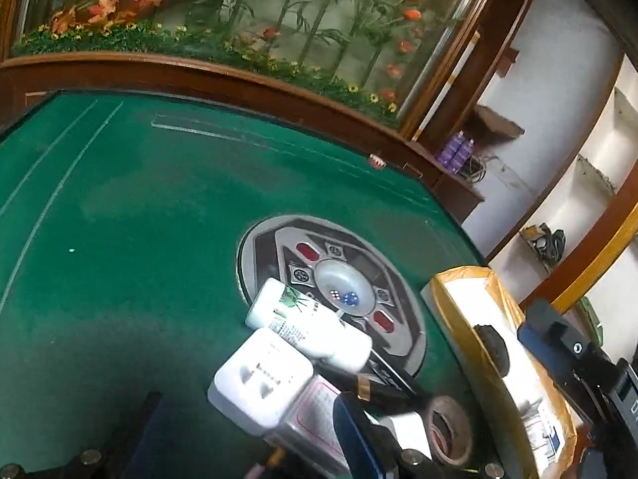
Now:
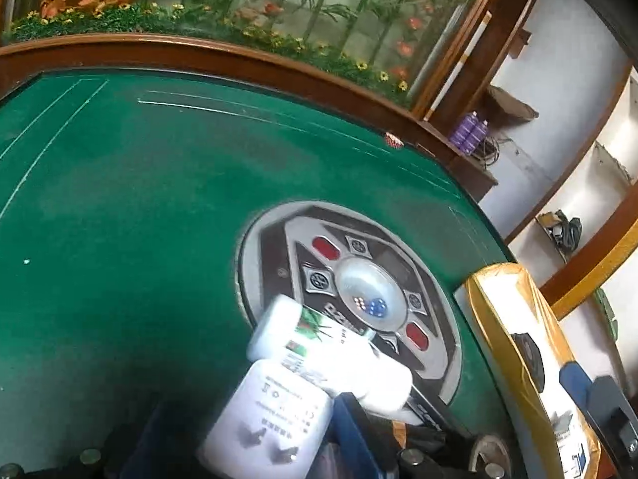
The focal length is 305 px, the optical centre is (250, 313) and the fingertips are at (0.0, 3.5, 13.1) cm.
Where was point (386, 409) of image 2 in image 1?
[351, 366]
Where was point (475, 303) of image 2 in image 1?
[439, 299]
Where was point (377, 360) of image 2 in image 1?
[344, 329]
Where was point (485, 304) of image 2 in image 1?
[448, 299]
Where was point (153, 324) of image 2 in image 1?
[172, 301]
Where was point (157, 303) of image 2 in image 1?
[175, 286]
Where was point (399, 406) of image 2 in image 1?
[362, 365]
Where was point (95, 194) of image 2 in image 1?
[121, 202]
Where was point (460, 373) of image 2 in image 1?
[425, 353]
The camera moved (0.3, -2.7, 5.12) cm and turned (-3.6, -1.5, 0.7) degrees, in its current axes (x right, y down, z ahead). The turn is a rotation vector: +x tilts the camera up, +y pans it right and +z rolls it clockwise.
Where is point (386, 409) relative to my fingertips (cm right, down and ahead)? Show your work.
In image 1: (351, 366)
Lens distortion: too large to triangulate
Depth by eye ≈ 13.8 cm
Right of the camera ≈ 6.9 cm
Down from the camera ≈ 4.9 cm
Offset = (right, down, depth) − fingertips = (6.9, 4.9, 13.8) − (0.0, 3.5, 13.1) = (6.9, 1.4, 0.7) cm
Would closing now pinch that exact spot? no
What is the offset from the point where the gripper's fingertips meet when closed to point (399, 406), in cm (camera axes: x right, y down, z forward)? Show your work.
In image 1: (362, 365)
Lens distortion: too large to triangulate
Depth by eye ≈ 13.8 cm
Right of the camera ≈ 7.6 cm
Down from the camera ≈ 4.8 cm
Offset = (right, down, depth) − fingertips = (7.6, 4.8, 13.8) − (0.0, 3.5, 13.1) = (7.6, 1.3, 0.7) cm
Would closing now pinch that exact spot? no
